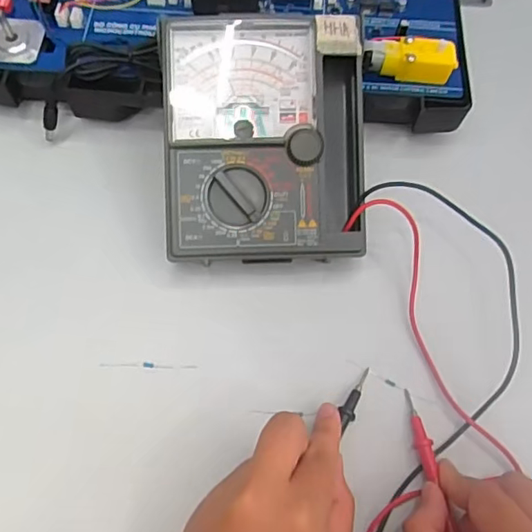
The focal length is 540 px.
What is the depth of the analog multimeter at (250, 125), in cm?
34.5
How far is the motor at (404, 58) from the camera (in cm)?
36.8
